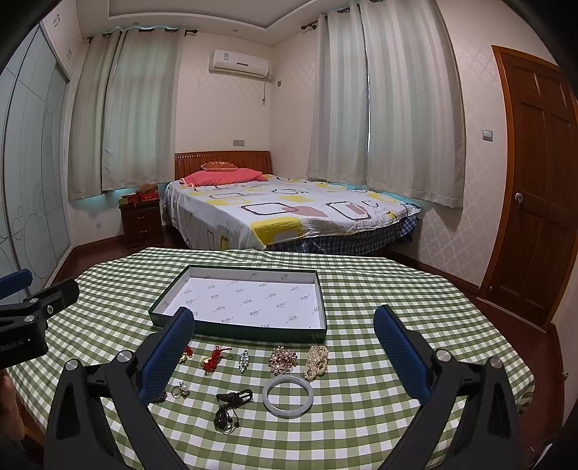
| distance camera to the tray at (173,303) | 0.4 m |
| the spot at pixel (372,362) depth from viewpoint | 0.3 m |
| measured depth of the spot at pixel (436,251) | 1.5 m |
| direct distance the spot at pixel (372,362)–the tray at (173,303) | 0.4 m |
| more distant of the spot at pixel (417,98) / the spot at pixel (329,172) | the spot at pixel (329,172) |
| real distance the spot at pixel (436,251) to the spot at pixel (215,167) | 2.4 m |
